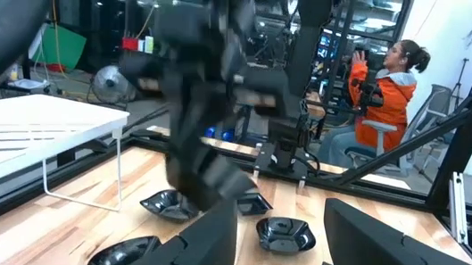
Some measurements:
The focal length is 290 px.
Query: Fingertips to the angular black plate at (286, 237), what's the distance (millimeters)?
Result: It's 330 mm.
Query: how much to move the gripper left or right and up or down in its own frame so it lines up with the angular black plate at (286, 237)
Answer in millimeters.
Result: You'd move 34 mm to the right and 192 mm down.
